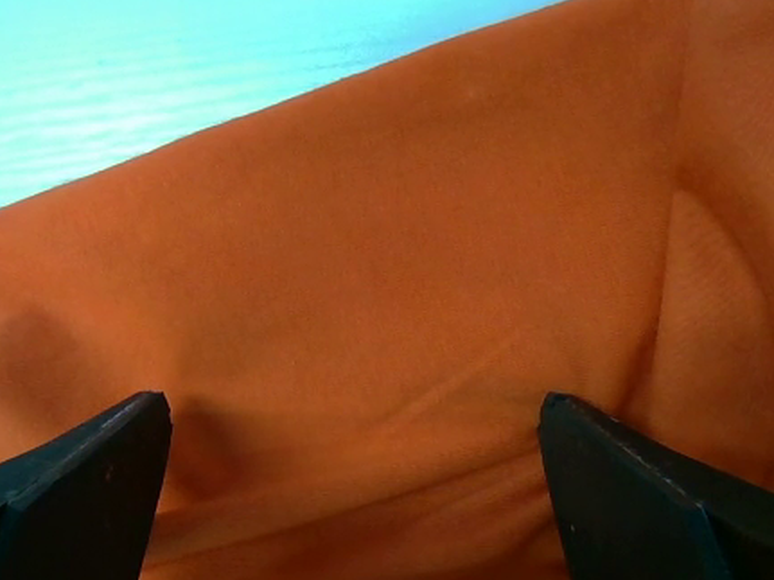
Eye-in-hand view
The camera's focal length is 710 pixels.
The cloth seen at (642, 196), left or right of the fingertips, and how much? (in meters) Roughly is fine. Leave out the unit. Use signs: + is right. +0.06
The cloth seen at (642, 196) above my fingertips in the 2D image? yes
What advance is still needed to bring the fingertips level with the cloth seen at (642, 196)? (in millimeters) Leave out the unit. 25
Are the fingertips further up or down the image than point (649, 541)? up
